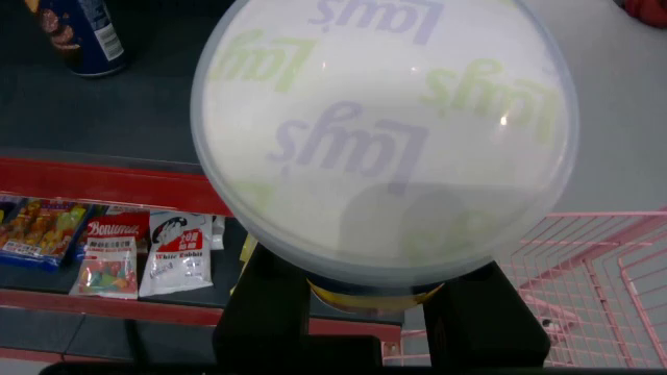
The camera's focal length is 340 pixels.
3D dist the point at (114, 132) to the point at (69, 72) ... 14.3 cm.
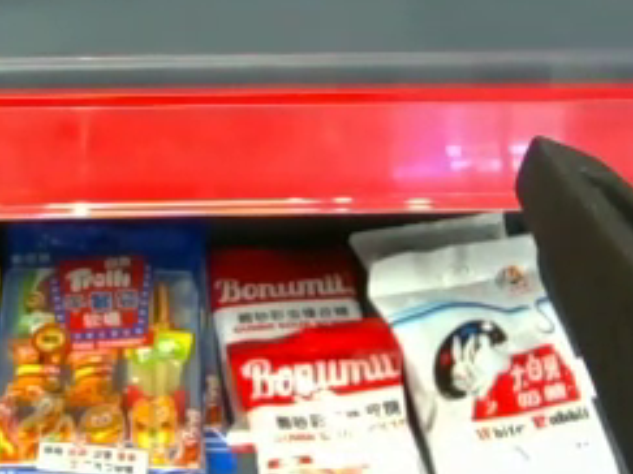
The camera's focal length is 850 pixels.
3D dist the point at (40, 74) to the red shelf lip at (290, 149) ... 8.1 cm.
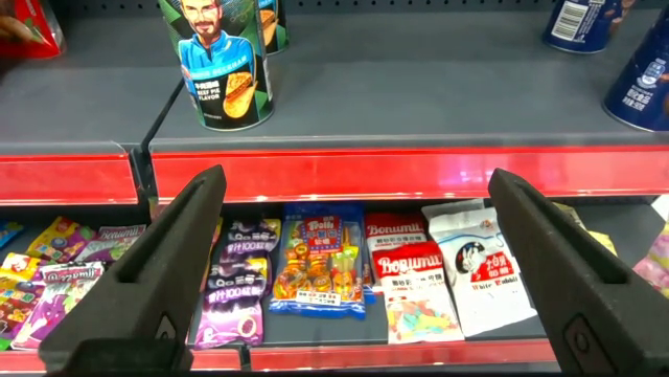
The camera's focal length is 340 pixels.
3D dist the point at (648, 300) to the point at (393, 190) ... 19.7 cm.
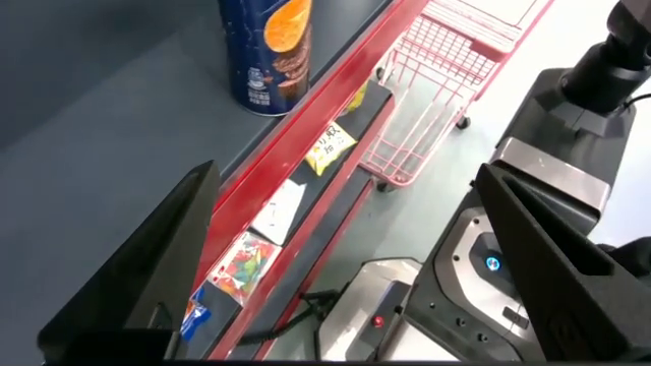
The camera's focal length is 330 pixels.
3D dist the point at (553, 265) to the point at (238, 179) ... 20.7 cm.
